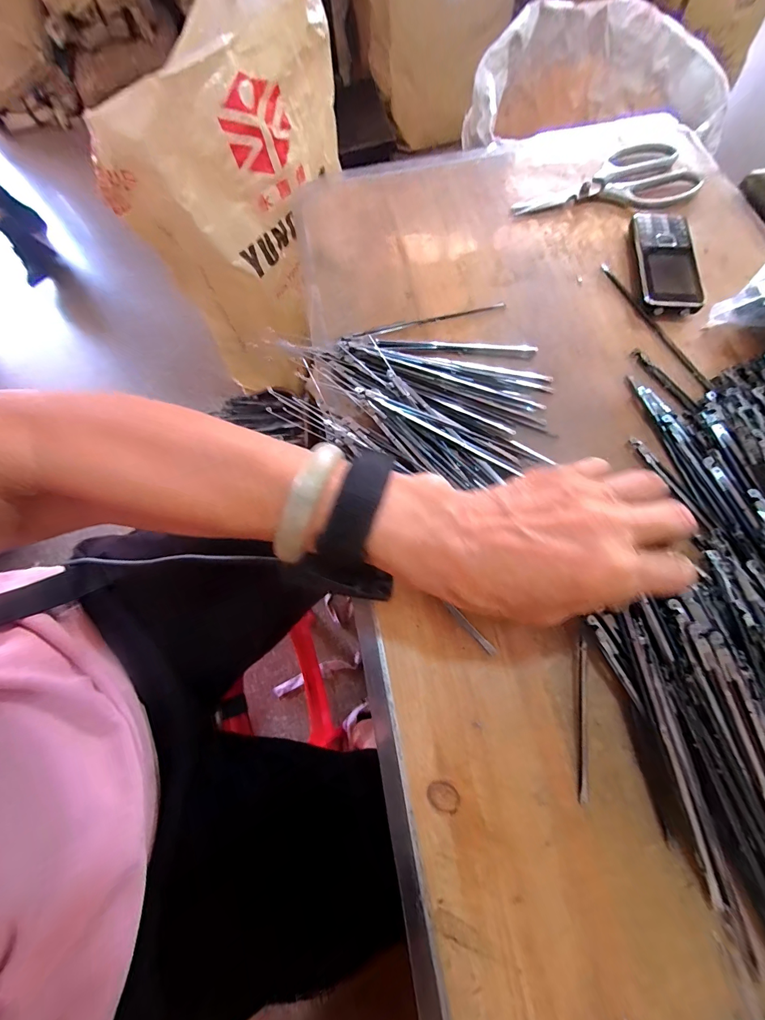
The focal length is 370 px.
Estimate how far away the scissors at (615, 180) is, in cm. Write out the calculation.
Edge pixels: (513, 204), (695, 196)
Real size parallel to the image plane ≈ 19.9 cm
Size in pixels = √((695 − 513)² + (204 − 196)²) = 182 px
Distance from the camera = focal length × real size ÷ size in pixels = 370 × 19.9 ÷ 182 = 40.5 cm
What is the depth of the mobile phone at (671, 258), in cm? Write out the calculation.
Edge pixels: (657, 213), (676, 315)
Real size parallel to the image plane ≈ 10.3 cm
Size in pixels = √((676 − 657)² + (315 − 213)²) = 104 px
Distance from the camera = focal length × real size ÷ size in pixels = 370 × 10.3 ÷ 104 = 36.6 cm
